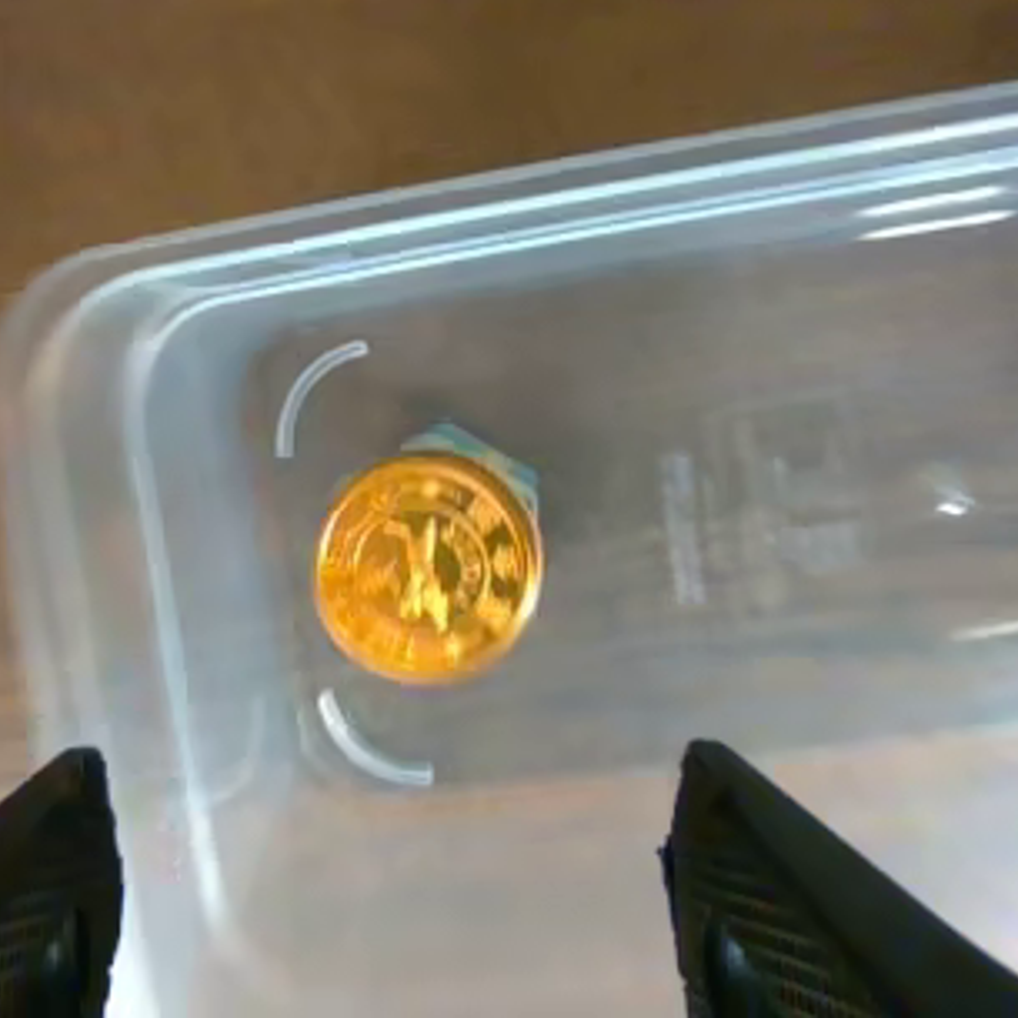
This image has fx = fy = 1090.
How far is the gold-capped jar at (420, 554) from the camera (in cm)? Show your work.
Physical size ≈ 3.9 cm
Endpoints: (334, 502), (528, 619)
Size in the image = √((528 - 334)² + (619 - 502)²) = 227 px
Depth = focal length · physical size / size in the image = 1090 · 3.9 / 227 = 18.7 cm
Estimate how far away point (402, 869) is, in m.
0.252
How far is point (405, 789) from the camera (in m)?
0.250
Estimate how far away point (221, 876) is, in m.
0.256
